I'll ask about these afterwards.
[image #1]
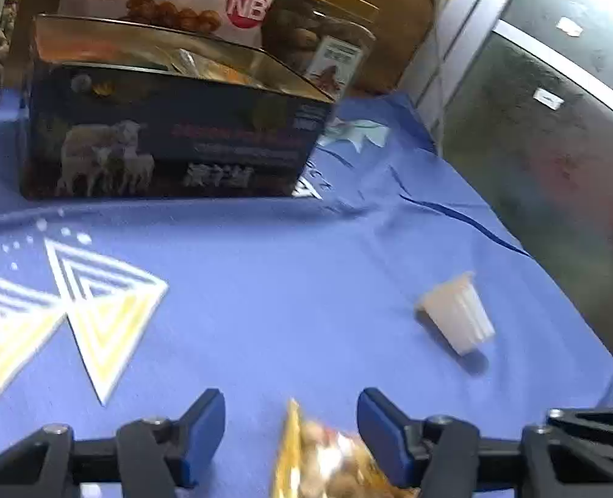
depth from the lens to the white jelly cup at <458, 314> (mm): 278
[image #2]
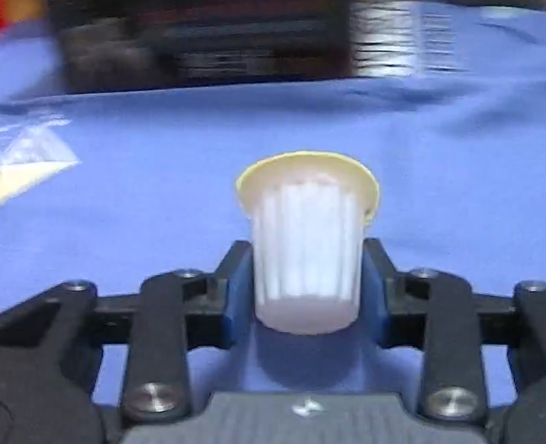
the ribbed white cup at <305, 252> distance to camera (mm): 118
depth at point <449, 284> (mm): 91
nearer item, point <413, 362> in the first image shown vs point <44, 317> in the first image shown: point <44, 317> in the first image shown
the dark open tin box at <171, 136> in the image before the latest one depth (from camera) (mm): 250
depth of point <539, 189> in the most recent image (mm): 173
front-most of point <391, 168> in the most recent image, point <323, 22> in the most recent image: point <391, 168> in the most recent image
